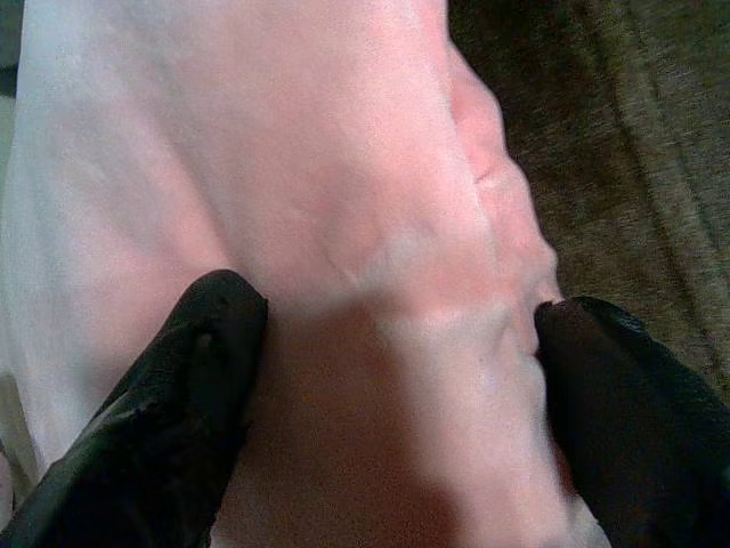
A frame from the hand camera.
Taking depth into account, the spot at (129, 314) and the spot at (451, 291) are 7.6 centimetres apart.
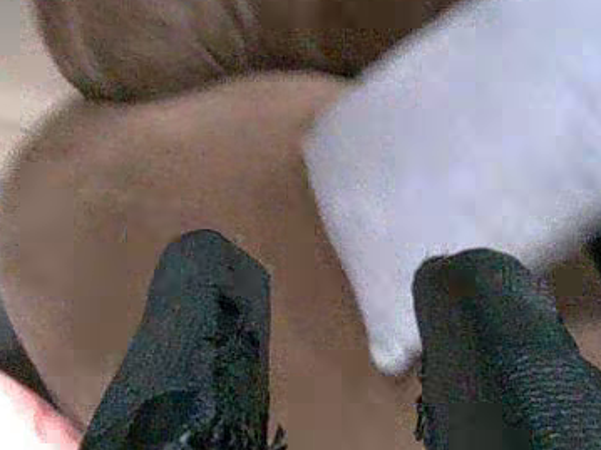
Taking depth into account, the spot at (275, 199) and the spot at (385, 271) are 18.8 centimetres apart.
